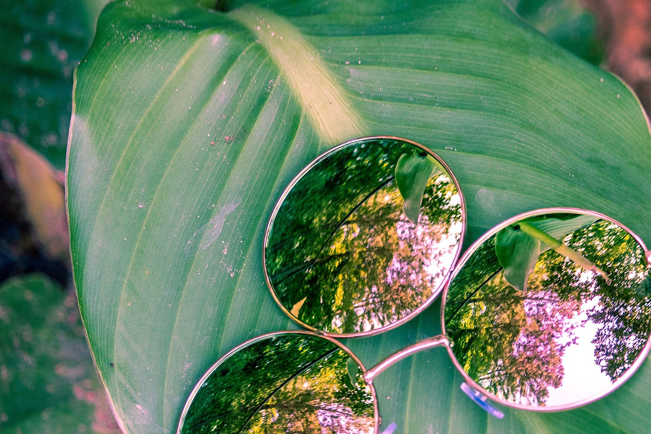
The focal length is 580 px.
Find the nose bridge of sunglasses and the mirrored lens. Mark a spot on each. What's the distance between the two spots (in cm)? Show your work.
Nose bridge of sunglasses: pixel (405, 354), depth ≈ 13.9 cm
Mirrored lens: pixel (551, 310), depth ≈ 14.6 cm
Offset in the image plane ≈ 3.8 cm
Depth offset = 14.6 - 13.9 = 0.7 cm
Straight-line distance = √(offset in the image plane² + depth offset²) = √(3.8² + 0.7²) = 3.9 cm
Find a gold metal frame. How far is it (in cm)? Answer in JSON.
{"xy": [399, 355], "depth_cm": 13.9}
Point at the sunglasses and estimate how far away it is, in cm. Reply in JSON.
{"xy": [376, 281], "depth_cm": 14.9}
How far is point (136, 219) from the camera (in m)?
0.138
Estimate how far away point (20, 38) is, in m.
0.188
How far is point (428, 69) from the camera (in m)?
0.146
